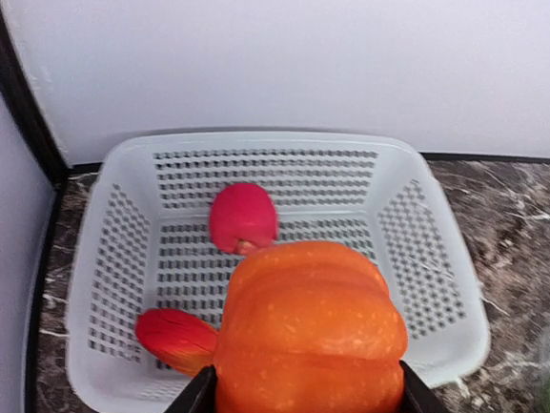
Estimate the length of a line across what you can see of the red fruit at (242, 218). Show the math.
Actual span ≈ 6.9 cm
Edges: (209, 218), (276, 218)
Apparent span = 276 - 209 = 67 px
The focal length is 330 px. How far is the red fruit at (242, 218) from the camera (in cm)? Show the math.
Distance from the camera = focal length * actual span / apparent span = 330 * 6.9 / 67 = 34.0 cm
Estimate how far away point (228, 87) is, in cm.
38.4
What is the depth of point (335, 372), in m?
0.067
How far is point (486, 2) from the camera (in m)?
0.317
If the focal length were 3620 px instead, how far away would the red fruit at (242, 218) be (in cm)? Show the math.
Distance from the camera = focal length * actual span / apparent span = 3620 * 6.9 / 67 = 372.8 cm
